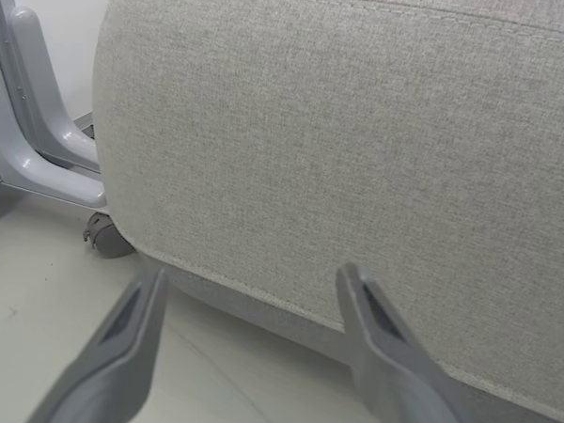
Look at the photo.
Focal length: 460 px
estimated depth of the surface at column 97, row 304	498 mm
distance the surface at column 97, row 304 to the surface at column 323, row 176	342 mm
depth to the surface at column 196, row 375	437 mm
